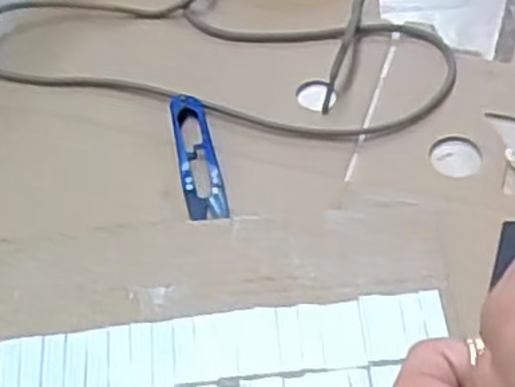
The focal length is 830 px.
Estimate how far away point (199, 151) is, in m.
0.468
